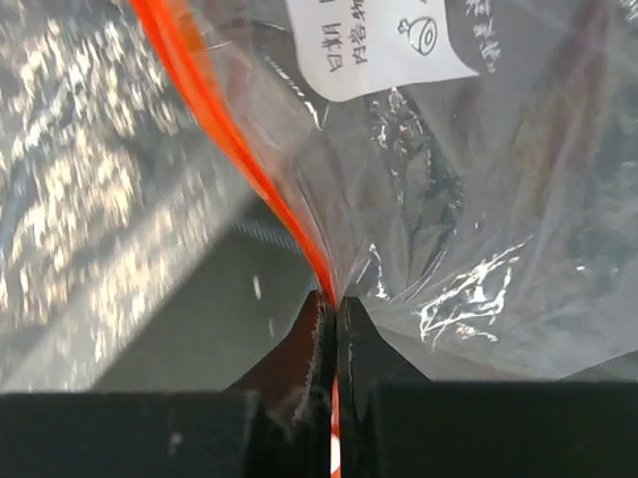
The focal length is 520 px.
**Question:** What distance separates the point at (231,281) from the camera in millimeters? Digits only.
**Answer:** 188

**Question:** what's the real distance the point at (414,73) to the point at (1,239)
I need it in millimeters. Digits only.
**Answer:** 147

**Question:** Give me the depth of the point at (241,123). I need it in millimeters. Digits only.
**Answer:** 175

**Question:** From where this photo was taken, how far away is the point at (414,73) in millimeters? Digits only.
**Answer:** 171

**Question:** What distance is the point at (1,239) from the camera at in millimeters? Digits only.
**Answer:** 176

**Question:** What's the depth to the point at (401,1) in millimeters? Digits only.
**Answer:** 162

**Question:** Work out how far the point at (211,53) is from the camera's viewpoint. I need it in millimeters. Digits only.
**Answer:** 167

